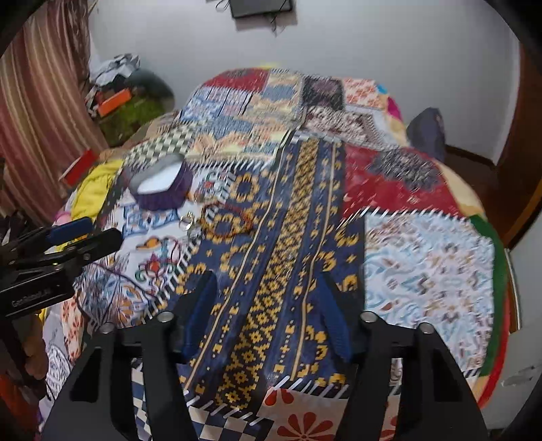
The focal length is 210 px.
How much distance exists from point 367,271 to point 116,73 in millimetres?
1910

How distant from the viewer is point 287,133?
1.088ft

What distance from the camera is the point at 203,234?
23.6cm

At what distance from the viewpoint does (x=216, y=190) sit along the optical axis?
285 millimetres

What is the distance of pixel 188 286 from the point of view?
0.19 m

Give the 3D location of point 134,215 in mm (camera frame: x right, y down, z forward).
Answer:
(-192, -12, 268)

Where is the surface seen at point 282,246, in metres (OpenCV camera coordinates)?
(0.020, 0.023, 0.219)

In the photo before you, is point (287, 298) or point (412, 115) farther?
point (412, 115)

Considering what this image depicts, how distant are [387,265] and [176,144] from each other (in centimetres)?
39.0

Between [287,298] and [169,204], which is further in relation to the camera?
[169,204]

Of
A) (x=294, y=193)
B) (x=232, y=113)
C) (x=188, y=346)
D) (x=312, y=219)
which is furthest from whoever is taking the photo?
(x=232, y=113)

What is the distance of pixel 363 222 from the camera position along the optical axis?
174 mm

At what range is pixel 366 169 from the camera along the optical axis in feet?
0.83

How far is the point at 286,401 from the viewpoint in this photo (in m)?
0.11

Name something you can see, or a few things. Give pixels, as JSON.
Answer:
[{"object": "bracelet", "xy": [227, 221]}]

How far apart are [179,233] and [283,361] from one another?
7.19 inches

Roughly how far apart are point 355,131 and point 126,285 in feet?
1.90

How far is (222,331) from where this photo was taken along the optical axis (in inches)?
5.88
